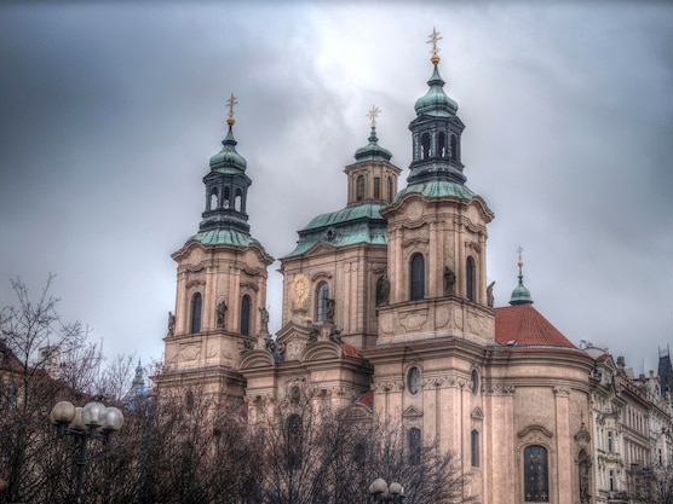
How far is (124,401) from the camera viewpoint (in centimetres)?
3346

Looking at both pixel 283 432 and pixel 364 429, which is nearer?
pixel 283 432

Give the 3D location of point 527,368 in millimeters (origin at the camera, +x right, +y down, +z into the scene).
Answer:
(10152, 6188, 51953)

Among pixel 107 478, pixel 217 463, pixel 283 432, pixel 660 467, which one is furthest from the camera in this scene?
pixel 660 467

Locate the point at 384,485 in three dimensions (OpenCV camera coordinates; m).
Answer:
(1.40, 6.85, 28.64)

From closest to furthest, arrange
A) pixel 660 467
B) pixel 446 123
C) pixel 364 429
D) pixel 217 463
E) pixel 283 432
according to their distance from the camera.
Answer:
pixel 217 463 → pixel 283 432 → pixel 364 429 → pixel 446 123 → pixel 660 467

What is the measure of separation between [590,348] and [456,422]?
26.0 meters

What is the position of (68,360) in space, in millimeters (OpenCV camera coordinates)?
(-8389, 3409, 30689)

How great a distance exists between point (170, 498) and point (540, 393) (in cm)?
2752

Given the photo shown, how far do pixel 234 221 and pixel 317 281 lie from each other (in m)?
7.38

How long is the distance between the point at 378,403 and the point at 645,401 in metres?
36.1

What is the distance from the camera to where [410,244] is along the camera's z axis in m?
53.1

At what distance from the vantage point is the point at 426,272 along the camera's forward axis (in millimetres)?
51950

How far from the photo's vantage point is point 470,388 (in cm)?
5052

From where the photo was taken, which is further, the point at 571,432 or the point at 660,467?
the point at 660,467

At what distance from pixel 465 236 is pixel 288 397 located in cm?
1289

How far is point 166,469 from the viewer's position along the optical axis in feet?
97.7

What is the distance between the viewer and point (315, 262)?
62.0 meters

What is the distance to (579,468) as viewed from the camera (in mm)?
51516

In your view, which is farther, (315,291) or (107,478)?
(315,291)

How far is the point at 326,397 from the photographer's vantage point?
53541mm

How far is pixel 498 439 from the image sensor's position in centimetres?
5122

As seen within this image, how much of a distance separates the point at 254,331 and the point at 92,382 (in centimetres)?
3198
